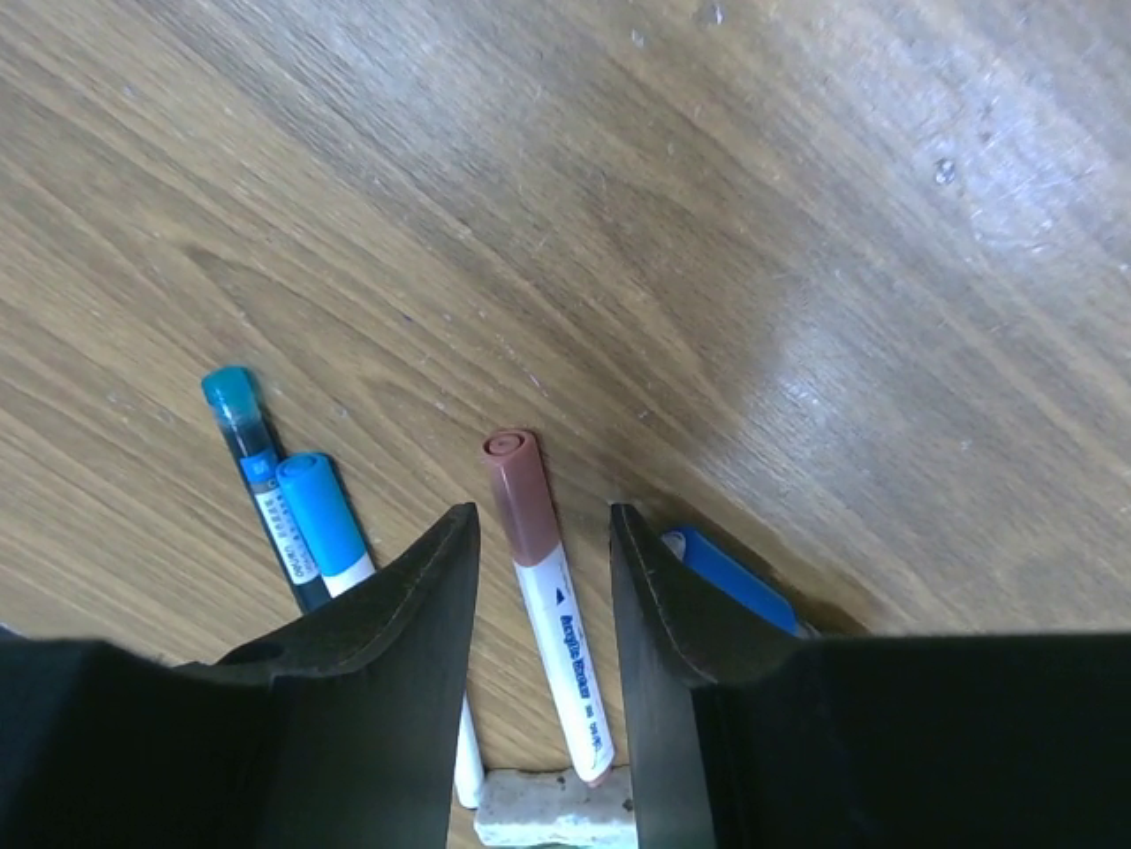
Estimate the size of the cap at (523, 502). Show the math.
Physical span ≈ 3.1 cm
Opposite edges: (505, 430), (538, 561)
Apparent span = √((538 − 505)² + (561 − 430)²) = 135 px
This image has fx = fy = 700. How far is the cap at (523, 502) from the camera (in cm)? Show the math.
Depth = focal length × physical span ÷ apparent span = 700 × 3.1 ÷ 135 = 16.1 cm
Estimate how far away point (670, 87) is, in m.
0.112
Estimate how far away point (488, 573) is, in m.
0.181
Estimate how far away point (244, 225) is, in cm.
13.8
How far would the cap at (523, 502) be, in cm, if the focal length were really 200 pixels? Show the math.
Depth = focal length × physical span ÷ apparent span = 200 × 3.1 ÷ 135 = 4.6 cm
